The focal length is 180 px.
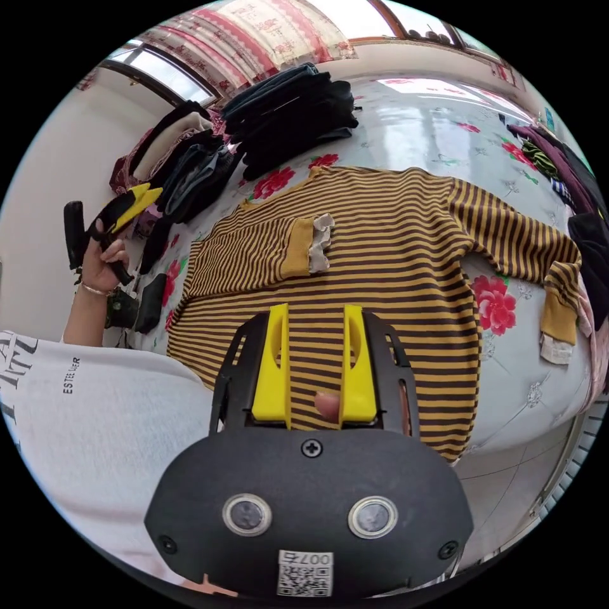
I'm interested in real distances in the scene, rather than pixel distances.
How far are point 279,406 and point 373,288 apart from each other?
21.0cm

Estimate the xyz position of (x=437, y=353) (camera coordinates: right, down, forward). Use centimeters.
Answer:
(15.5, 5.0, 17.3)

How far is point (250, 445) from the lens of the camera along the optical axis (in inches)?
1.74

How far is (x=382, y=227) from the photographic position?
0.819ft

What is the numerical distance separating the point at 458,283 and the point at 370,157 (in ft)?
1.17

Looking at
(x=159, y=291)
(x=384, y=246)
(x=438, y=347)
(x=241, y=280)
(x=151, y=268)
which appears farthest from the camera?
(x=151, y=268)

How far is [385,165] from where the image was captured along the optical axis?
283mm

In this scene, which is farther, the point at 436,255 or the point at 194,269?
the point at 194,269

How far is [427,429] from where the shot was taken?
15.1 centimetres

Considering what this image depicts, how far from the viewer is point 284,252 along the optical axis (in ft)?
1.00

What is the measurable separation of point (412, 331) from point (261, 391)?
19.6cm

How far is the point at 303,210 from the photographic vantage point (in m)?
0.34

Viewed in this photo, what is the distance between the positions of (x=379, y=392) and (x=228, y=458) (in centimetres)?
5.9

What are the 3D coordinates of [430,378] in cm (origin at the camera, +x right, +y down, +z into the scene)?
(14.4, 7.8, 16.9)

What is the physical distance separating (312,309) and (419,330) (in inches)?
5.93

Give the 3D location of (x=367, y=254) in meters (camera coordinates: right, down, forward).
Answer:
(0.091, -0.083, 0.248)

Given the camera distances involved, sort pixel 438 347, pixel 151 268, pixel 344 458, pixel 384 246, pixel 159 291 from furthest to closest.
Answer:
pixel 151 268 → pixel 159 291 → pixel 384 246 → pixel 438 347 → pixel 344 458

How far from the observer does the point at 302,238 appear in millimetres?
294

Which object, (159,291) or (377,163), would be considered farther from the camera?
(159,291)

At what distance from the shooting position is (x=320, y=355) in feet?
0.79

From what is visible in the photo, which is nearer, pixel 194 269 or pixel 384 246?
pixel 384 246

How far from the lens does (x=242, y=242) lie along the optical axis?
38.6 cm

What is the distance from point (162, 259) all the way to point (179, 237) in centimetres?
17.1
